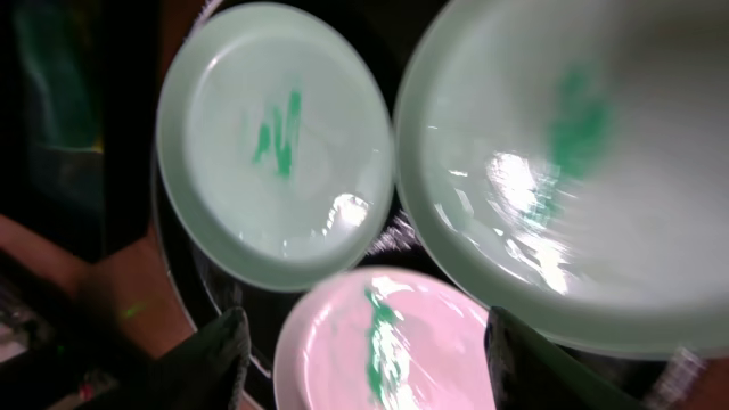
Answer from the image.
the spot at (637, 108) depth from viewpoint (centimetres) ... 15.7
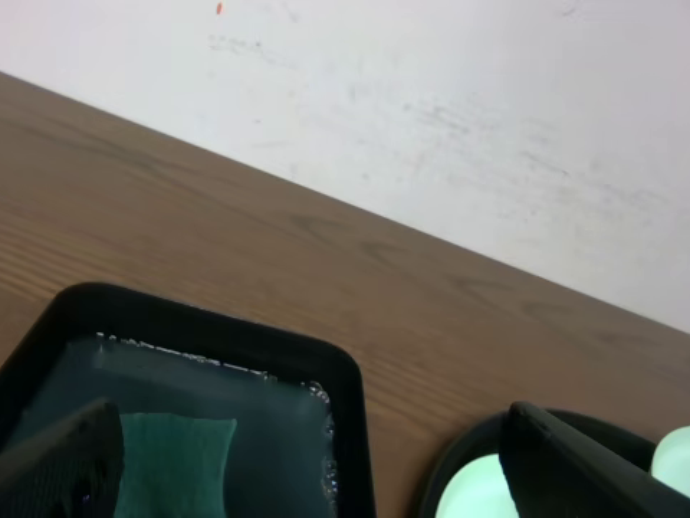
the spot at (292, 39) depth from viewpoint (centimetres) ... 52.1
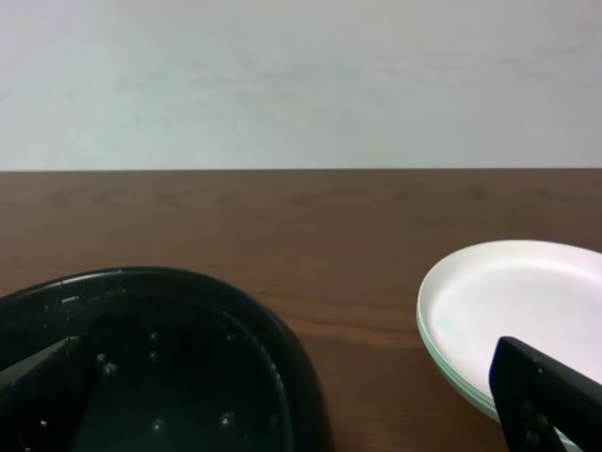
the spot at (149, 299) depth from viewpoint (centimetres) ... 37.3
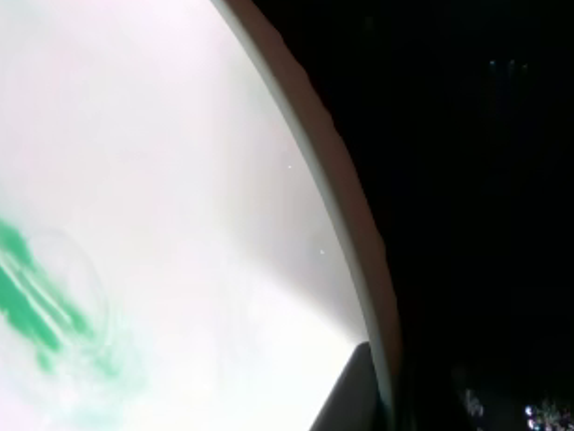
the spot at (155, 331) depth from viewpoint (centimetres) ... 14.3
